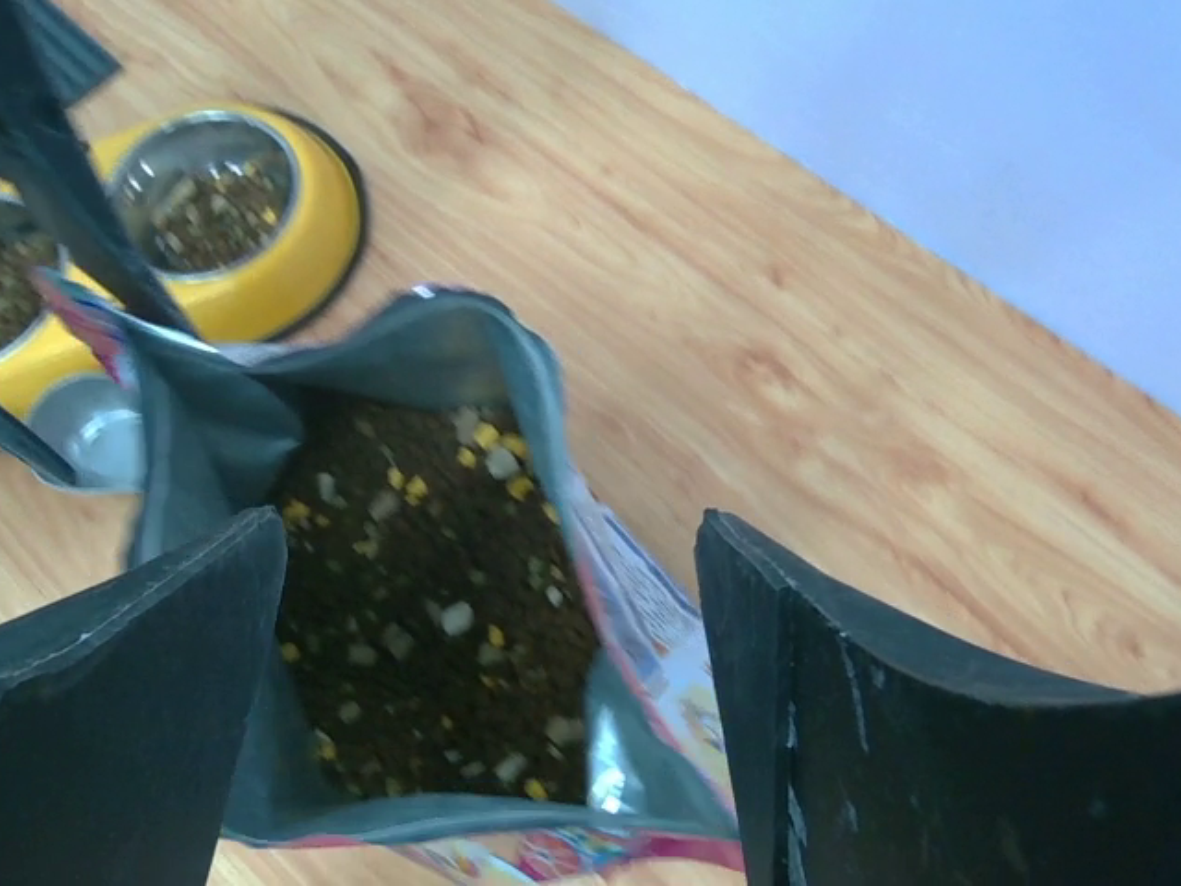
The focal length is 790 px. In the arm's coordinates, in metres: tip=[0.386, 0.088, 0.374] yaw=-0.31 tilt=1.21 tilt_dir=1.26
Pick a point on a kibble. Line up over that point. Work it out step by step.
Kibble: pixel (438, 611)
Going straight down, the gripper lands at: (503, 637)
Gap right in the picture ≈ -0.031 m
Gap up in the picture ≈ 0.013 m
Picture right, in the arm's axes = (cos(yaw), sin(yaw)) = (cos(-0.31), sin(-0.31)) = (0.952, -0.305)
Picture up, in the arm's axes = (-sin(yaw), cos(yaw)) = (0.305, 0.952)
Move = gap right × picture right + gap up × picture up = -0.031 × (0.952, -0.305) + 0.013 × (0.305, 0.952) = (-0.026, 0.022) m
Goal = tip + move = (0.386, 0.088) + (-0.026, 0.022) = (0.360, 0.110) m
Length of the move = √((-0.026)² + 0.022²) = 0.034 m
Lined up to begin with (within 0.02 m)? 0.034 ≥ 0.02, so no
